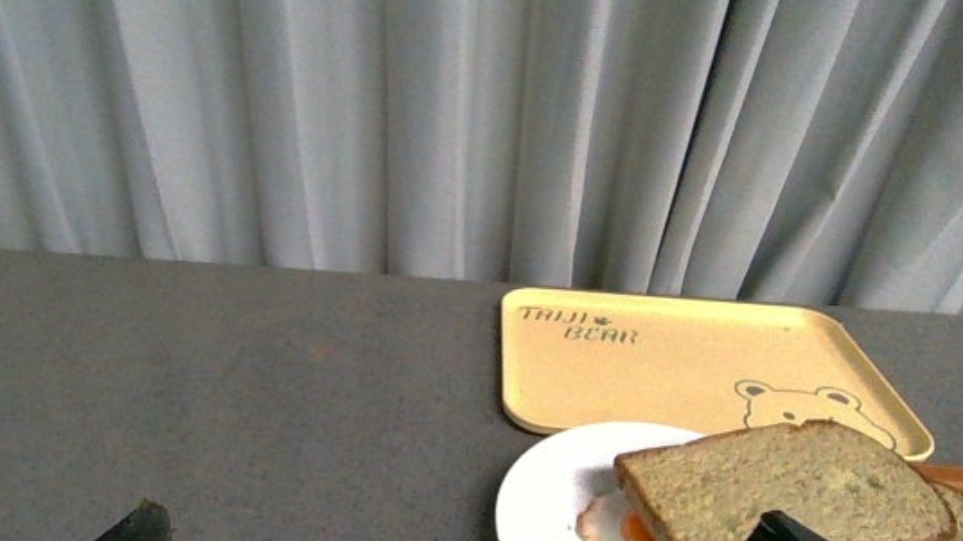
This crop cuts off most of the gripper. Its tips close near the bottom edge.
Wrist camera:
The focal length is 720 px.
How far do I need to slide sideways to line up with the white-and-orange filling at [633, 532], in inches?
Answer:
It comes to 5.2 inches to the right.
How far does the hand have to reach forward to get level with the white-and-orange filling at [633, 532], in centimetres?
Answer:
Approximately 23.4 centimetres.
